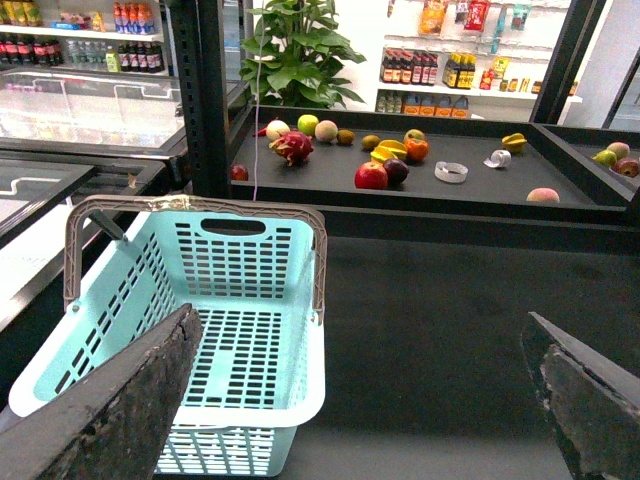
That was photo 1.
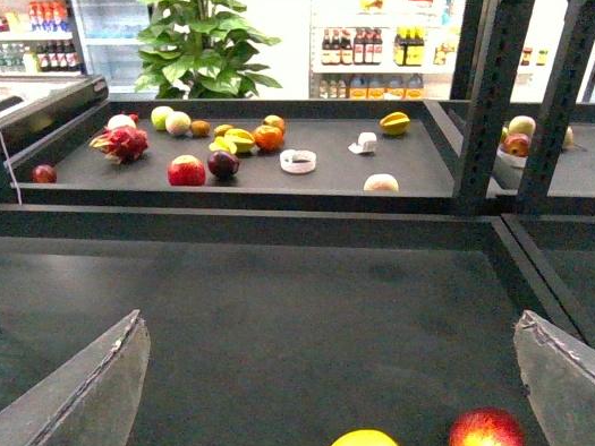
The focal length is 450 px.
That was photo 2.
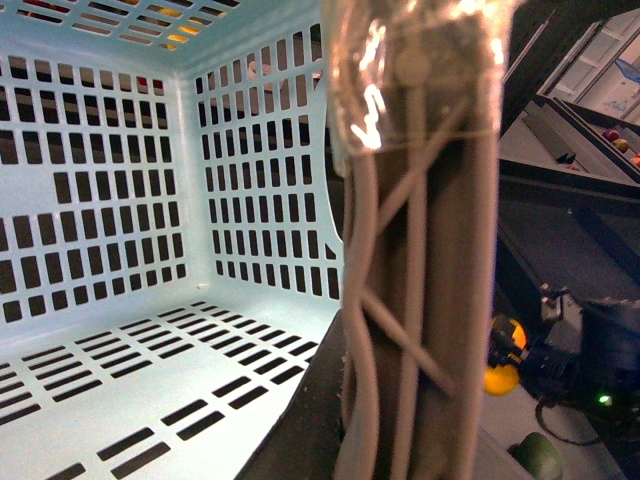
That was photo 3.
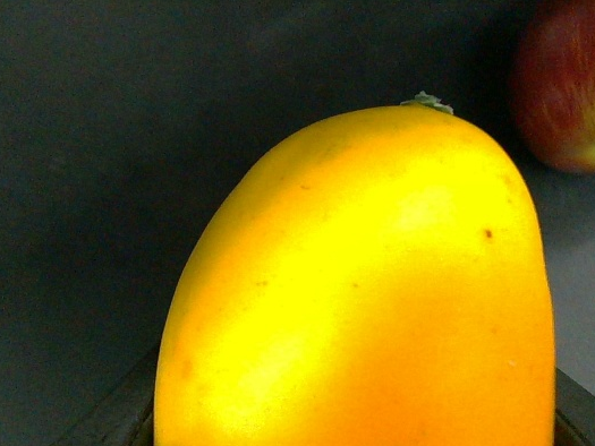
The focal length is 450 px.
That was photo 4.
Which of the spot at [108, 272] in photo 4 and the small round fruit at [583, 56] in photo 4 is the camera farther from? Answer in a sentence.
Of the spot at [108, 272] in photo 4 and the small round fruit at [583, 56] in photo 4, the one sitting further away is the spot at [108, 272] in photo 4.
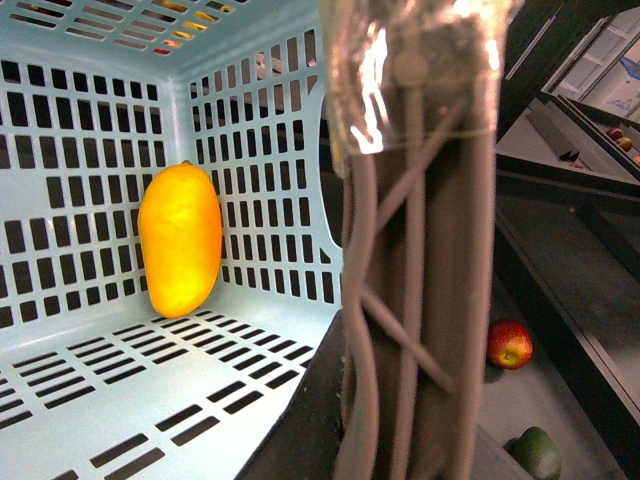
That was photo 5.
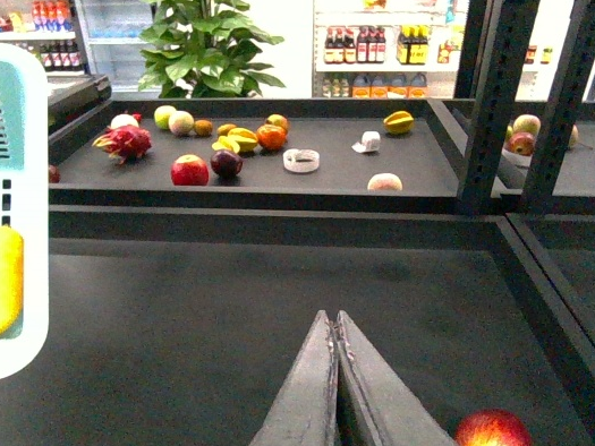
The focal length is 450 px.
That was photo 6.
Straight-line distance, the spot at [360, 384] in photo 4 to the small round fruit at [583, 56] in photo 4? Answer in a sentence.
The vector from the spot at [360, 384] in photo 4 to the small round fruit at [583, 56] in photo 4 has a length of 14.3 cm.
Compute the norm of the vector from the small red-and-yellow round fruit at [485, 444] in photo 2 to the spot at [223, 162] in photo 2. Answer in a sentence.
The distance of the small red-and-yellow round fruit at [485, 444] in photo 2 from the spot at [223, 162] in photo 2 is about 87.6 cm.
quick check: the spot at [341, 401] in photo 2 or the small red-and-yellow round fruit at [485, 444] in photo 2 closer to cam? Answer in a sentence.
Looking at the spot at [341, 401] in photo 2 and the small red-and-yellow round fruit at [485, 444] in photo 2, what sits nearer the lens is the small red-and-yellow round fruit at [485, 444] in photo 2.
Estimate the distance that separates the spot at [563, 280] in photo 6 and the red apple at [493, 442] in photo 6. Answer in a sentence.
Measured in 3D, the distance from the spot at [563, 280] in photo 6 to the red apple at [493, 442] in photo 6 is 35.5 cm.
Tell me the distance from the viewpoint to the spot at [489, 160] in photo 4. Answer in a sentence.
The spot at [489, 160] in photo 4 has a depth from the camera of 7.1 cm.
